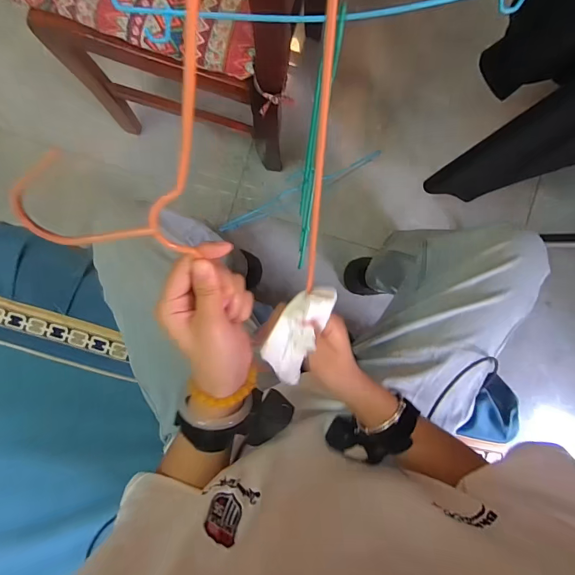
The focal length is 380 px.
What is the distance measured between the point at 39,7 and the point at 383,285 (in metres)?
0.813

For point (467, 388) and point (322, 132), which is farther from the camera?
point (467, 388)

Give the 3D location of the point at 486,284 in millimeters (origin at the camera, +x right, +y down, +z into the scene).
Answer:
(293, -4, 551)

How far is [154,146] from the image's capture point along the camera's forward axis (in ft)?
3.503

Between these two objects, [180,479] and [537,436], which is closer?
[180,479]

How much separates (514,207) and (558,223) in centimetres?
13.2

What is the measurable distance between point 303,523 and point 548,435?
3.605 ft

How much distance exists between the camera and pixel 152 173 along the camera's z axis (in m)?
1.099

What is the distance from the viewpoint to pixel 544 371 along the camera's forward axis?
1066 mm

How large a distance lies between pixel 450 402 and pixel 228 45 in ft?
2.028

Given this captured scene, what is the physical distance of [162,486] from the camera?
35.3 centimetres

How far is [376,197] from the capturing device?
1.041 meters

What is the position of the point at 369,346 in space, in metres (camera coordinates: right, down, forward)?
(0.127, 0.091, 0.579)

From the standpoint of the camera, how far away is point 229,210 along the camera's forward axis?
41.05 inches

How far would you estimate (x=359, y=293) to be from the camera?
1017 millimetres

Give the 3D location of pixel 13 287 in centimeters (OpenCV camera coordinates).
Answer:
(-42.2, 0.0, 57.7)

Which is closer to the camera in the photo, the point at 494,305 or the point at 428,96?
the point at 494,305

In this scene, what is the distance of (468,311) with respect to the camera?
549mm

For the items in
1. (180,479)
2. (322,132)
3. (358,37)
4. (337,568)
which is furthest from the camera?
(358,37)

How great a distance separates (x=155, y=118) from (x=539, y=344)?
4.060 ft

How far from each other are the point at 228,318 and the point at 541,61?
0.657m

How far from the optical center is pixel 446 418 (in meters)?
0.538

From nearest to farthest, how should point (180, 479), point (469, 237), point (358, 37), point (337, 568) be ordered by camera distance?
point (337, 568) → point (180, 479) → point (469, 237) → point (358, 37)
